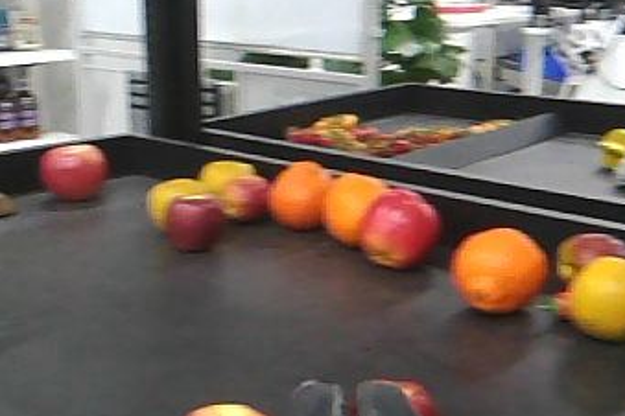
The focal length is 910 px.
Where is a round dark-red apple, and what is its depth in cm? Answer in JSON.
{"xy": [76, 170], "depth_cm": 139.2}
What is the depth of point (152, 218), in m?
1.33
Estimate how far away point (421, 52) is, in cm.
296.4
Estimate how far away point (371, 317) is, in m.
0.96
